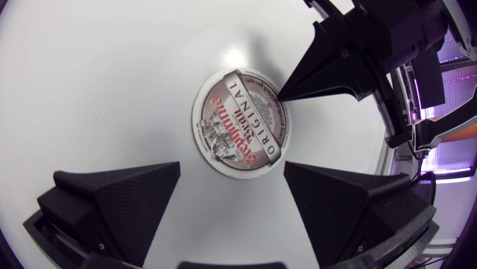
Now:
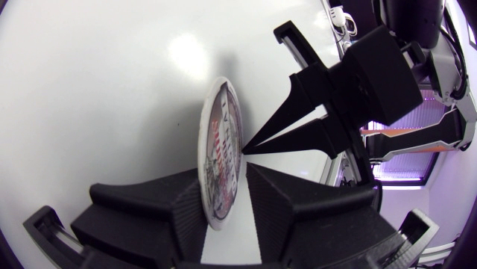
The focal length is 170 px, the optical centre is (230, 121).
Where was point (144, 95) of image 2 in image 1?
[232, 100]
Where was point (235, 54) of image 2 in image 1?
[293, 61]
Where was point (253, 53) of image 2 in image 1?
hidden
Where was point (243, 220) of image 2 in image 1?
hidden
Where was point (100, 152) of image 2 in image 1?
[201, 145]
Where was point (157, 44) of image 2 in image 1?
[235, 60]
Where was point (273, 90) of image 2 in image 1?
hidden
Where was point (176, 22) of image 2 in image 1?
[244, 41]
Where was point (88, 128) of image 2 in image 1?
[190, 128]
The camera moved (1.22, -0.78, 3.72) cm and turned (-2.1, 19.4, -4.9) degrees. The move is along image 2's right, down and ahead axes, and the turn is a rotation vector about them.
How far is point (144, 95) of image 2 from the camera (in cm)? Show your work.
In image 1: (232, 100)
Lens distortion: too large to triangulate
Estimated depth ≈ 10.1 cm
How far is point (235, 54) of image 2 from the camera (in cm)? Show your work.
In image 1: (293, 61)
Lens distortion: too large to triangulate
Estimated depth ≈ 16.2 cm
